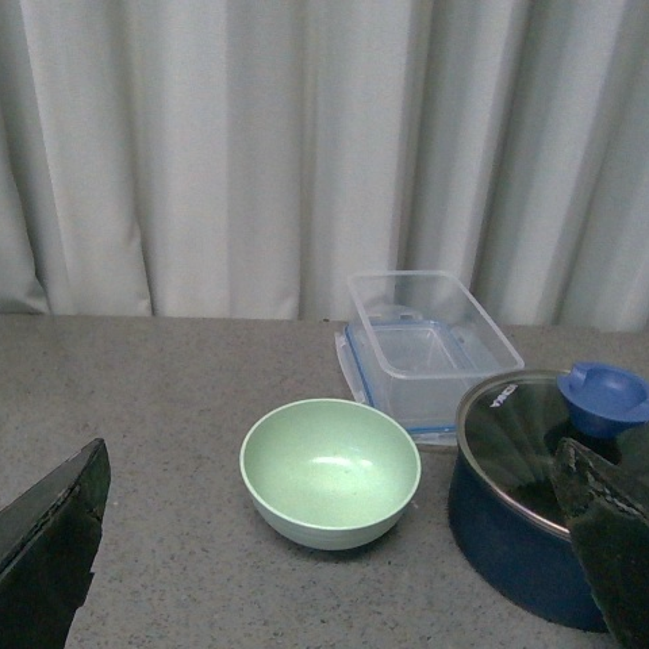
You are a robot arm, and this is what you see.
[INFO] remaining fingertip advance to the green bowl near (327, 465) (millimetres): 263
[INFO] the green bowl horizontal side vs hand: right
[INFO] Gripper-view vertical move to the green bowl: down
